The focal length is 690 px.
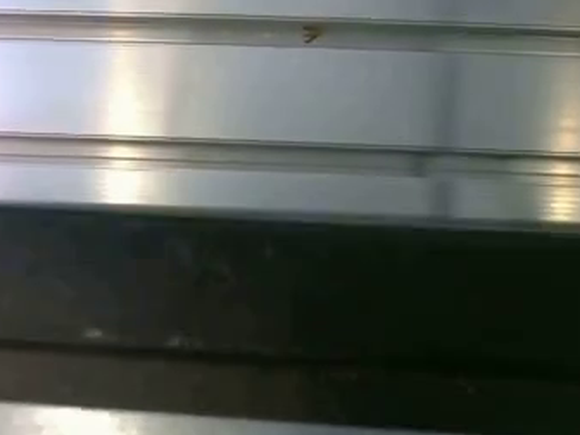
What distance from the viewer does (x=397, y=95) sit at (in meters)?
0.22

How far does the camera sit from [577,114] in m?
0.22

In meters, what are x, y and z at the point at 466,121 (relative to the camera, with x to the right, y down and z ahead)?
(0.056, -0.030, 0.220)

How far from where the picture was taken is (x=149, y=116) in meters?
0.22

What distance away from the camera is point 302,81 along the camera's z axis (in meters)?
0.22

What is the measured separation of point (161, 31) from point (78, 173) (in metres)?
0.05

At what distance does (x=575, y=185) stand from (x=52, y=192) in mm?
166

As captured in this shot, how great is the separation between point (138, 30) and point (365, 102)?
0.08 m

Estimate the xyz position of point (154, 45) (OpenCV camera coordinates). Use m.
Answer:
(-0.044, -0.056, 0.223)

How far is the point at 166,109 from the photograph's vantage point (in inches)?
8.70

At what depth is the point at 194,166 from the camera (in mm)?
221

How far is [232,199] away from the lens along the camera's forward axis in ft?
0.72

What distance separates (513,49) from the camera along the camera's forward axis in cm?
22.2

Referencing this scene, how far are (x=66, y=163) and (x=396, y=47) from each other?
0.370 feet
